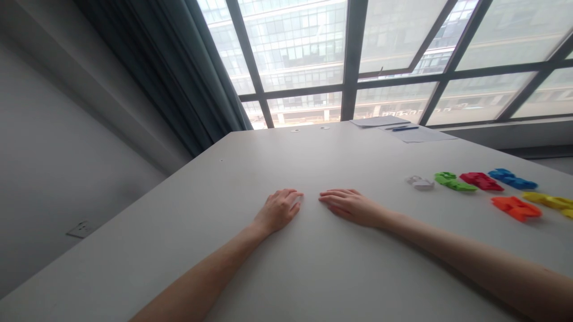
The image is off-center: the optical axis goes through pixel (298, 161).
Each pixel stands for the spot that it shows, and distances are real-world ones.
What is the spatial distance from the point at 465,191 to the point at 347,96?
4.082 ft

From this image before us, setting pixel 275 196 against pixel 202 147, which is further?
pixel 202 147

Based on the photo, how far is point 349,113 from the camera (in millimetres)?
1363

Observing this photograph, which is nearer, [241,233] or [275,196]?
[241,233]

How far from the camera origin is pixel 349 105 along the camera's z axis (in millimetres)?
1294

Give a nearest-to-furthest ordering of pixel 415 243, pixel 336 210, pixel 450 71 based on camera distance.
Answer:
pixel 415 243
pixel 336 210
pixel 450 71

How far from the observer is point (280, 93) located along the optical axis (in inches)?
48.91

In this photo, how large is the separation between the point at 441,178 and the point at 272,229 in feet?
1.530

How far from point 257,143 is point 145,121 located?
83.7cm

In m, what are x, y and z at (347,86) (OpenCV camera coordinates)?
(0.415, -0.840, 1.180)

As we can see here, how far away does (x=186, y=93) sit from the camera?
1063mm

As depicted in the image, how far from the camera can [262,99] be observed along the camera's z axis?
127.5 centimetres

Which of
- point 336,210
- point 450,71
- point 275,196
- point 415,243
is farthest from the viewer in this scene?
point 450,71

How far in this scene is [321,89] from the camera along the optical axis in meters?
1.260

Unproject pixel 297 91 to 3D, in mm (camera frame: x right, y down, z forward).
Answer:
(-7, -823, 1255)

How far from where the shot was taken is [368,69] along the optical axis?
1.431 metres

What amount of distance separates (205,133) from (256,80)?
0.754 meters

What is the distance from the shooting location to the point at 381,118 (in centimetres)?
92.9

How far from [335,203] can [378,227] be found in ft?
0.312

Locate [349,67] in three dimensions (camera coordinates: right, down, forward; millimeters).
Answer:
(413, -984, 1111)

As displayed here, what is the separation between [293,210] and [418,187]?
340 millimetres

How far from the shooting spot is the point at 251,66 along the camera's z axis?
109.4 centimetres

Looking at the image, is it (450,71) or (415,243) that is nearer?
(415,243)
